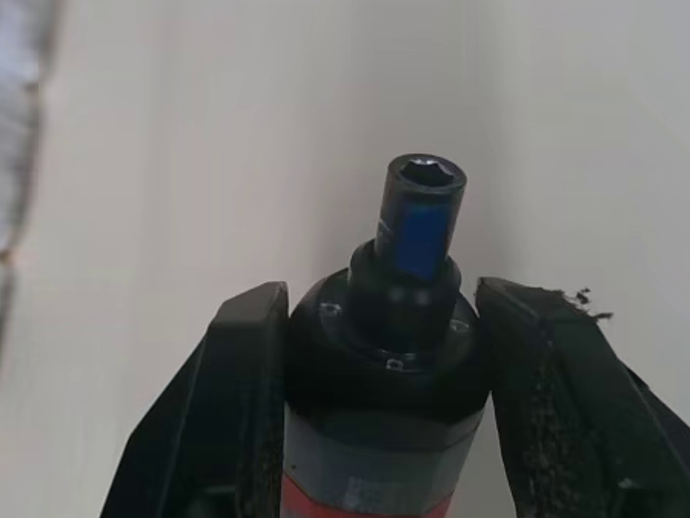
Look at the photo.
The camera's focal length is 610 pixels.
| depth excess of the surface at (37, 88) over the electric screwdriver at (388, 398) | 19.9 cm. |
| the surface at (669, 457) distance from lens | 6.4 cm. |
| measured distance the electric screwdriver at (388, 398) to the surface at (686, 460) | 3.5 cm. |
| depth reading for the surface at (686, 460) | 6.4 cm. |
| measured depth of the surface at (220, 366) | 7.2 cm. |
